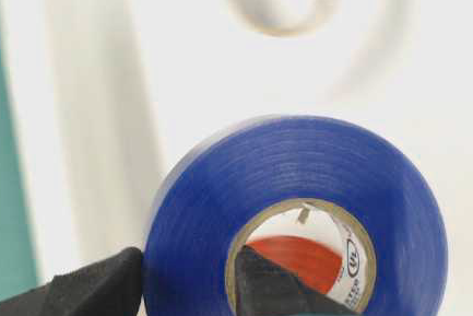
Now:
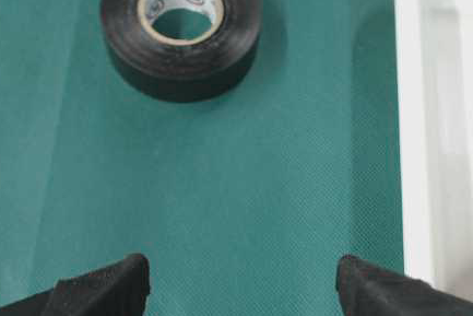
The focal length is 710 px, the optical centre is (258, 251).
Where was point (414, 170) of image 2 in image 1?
[43, 176]
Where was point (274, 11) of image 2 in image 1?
out of view
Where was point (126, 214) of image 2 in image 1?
out of view
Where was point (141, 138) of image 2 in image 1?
out of view
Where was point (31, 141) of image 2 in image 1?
out of view
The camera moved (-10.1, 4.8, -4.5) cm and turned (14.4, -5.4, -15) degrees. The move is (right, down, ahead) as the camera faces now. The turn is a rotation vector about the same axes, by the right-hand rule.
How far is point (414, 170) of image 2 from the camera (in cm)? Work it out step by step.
Match in image 1: (43, 176)
Lens distortion: small
Without the rotation = (43, 176) rotated by (-14.4, 5.4, 15) degrees = (117, 310)
Shift in x = 117 − 414 = -297 px
Pixels from centre = 117 − 258 = -141 px
Depth = (focal length × move right − pixels from centre × move ahead) / shift = (710 × (-10.1) − (-141) × (-4.5)) / (-297) = (-7171 − 634.5) / (-297) = -7805.5 / (-297) = 26.3 cm
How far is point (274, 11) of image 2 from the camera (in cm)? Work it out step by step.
Match in image 1: out of view, so can't triangulate
Estimated depth ≈ 33.4 cm
